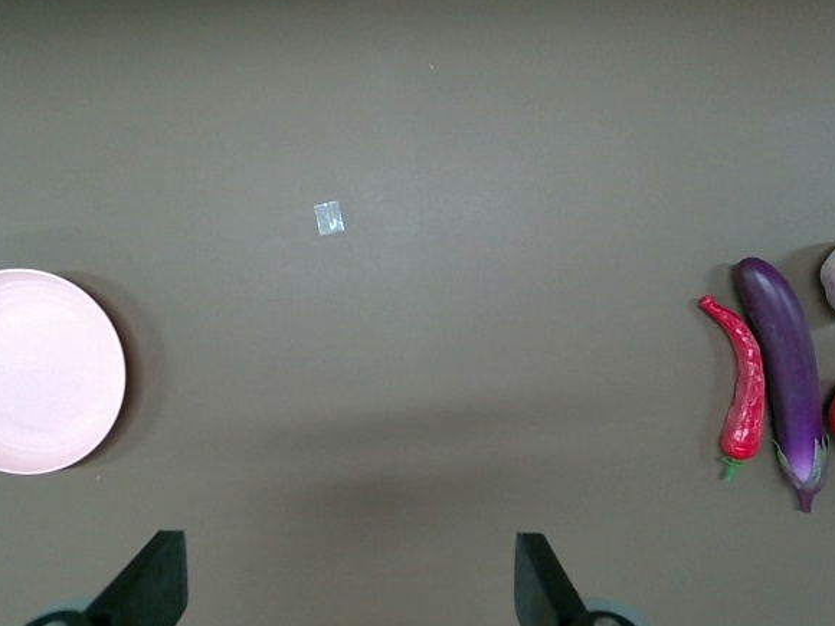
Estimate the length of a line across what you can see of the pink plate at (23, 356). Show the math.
Real size ≈ 19.9 cm
Edges: (23, 269), (23, 474)
Apparent size = 474 − 269 = 205 px
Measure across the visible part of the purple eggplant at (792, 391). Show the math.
Real size ≈ 22.6 cm
Edges: (760, 259), (817, 490)
Apparent size = √((817 − 760)² + (490 − 259)²) = 238 px
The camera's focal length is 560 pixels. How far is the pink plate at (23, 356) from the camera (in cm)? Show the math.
Distance from the camera = focal length × real size ÷ apparent size = 560 × 19.9 ÷ 205 = 54.4 cm
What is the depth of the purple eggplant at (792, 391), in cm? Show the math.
Distance from the camera = focal length × real size ÷ apparent size = 560 × 22.6 ÷ 238 = 53.2 cm
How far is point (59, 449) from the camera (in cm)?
54.3
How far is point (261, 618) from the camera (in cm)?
56.5
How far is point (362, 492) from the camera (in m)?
0.554
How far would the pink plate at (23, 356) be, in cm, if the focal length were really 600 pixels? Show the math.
Distance from the camera = focal length × real size ÷ apparent size = 600 × 19.9 ÷ 205 = 58.2 cm
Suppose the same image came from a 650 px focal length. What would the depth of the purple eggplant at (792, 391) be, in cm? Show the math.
Distance from the camera = focal length × real size ÷ apparent size = 650 × 22.6 ÷ 238 = 61.7 cm
